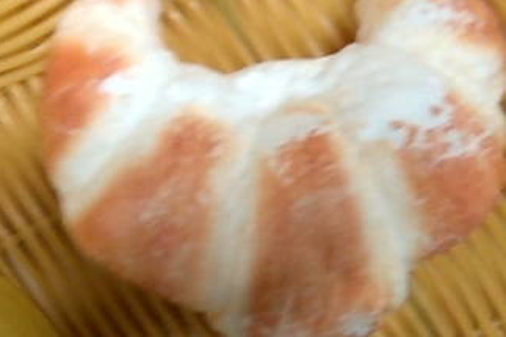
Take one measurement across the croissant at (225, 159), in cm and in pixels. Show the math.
Actual span: about 9.3 cm
Edges: (51, 182), (504, 124)
Apparent span = sqrt((504 - 51)^2 + (182 - 124)^2) = 457 px
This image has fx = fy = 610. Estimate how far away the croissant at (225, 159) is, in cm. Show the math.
Distance = focal length * actual span / apparent span = 610 * 9.3 / 457 = 12.4 cm
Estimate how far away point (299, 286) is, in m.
0.120
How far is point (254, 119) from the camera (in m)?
0.120
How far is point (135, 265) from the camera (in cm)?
12.5
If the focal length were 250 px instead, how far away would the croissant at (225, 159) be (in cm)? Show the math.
Distance = focal length * actual span / apparent span = 250 * 9.3 / 457 = 5.1 cm
